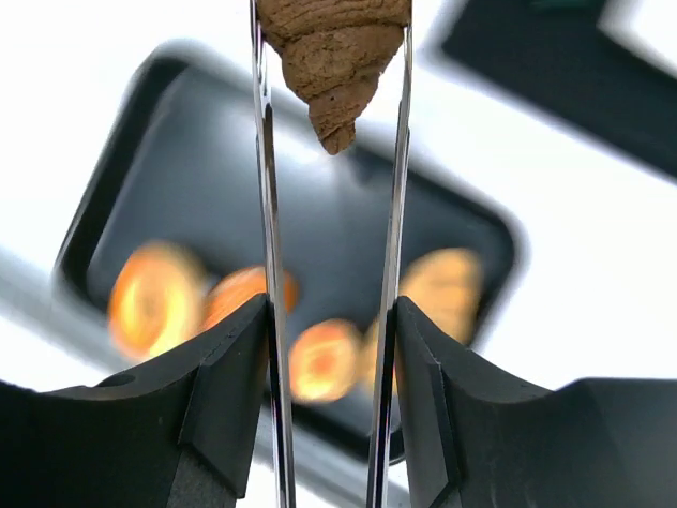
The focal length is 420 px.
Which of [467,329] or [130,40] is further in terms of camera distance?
[130,40]

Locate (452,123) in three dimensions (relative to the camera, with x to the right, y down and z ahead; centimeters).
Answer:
(9.3, -10.6, 33.8)

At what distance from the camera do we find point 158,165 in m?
0.363

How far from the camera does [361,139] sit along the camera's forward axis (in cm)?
34.5

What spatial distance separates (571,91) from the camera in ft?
1.030

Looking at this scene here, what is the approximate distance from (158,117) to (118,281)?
0.464 ft

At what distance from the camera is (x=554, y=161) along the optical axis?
1.096 ft

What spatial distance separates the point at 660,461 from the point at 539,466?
0.046 ft

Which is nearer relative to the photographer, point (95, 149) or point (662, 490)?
point (662, 490)

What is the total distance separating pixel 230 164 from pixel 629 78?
0.320 meters

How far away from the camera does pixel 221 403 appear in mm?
90

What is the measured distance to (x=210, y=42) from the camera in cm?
34.8

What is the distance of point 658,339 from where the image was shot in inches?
13.48

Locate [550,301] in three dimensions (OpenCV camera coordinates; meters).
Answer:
(0.177, 0.040, 0.347)

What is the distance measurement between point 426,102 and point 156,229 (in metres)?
0.254

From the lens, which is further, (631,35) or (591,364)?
(591,364)

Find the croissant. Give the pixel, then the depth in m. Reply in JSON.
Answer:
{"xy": [333, 50], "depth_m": 0.178}

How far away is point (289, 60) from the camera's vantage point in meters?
0.184
